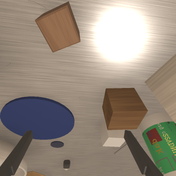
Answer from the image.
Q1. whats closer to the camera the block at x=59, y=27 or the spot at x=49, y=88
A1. block at x=59, y=27

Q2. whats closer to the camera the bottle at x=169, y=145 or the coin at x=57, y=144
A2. bottle

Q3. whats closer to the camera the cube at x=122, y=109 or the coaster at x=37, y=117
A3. cube

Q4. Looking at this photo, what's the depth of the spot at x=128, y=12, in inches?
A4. 3.4

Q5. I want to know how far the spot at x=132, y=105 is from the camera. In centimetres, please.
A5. 11.5

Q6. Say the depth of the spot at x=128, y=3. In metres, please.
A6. 0.082

